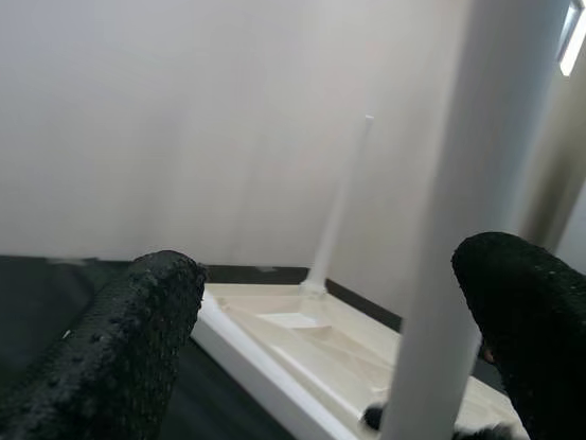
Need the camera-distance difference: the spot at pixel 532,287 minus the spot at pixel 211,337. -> -506 mm
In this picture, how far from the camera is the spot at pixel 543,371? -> 69 mm
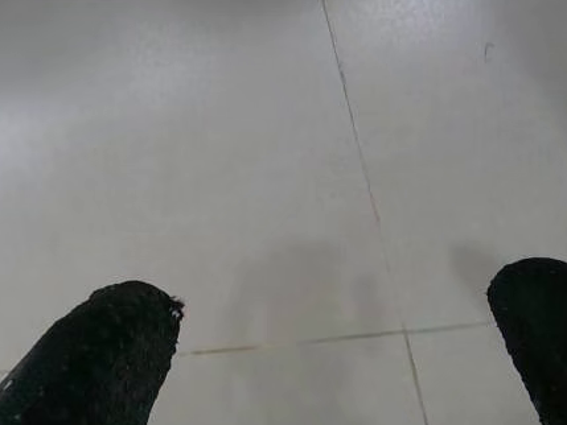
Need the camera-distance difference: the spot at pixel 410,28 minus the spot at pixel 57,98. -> -111 mm
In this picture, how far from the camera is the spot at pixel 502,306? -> 95 mm
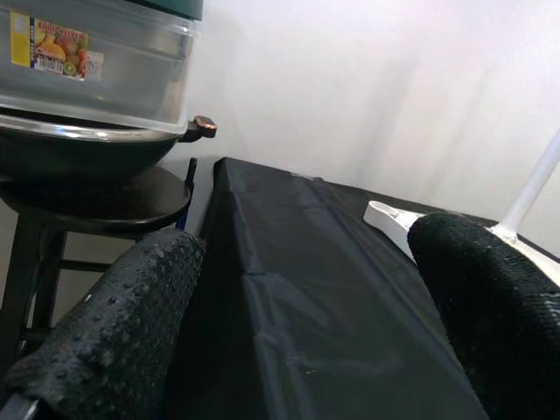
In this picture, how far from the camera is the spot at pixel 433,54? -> 833 mm
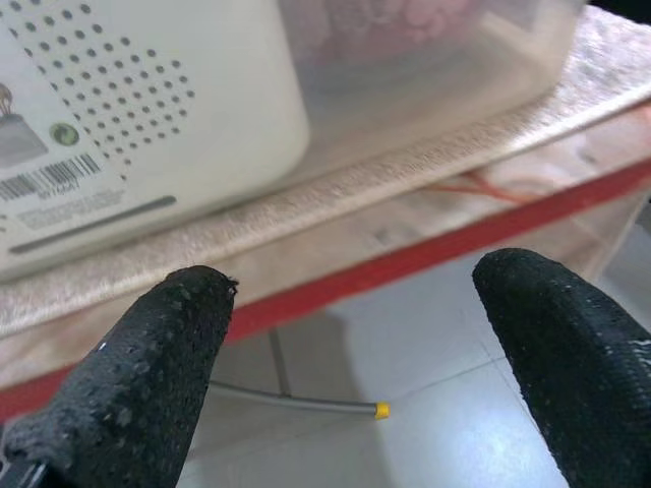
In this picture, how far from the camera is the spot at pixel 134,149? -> 114 mm
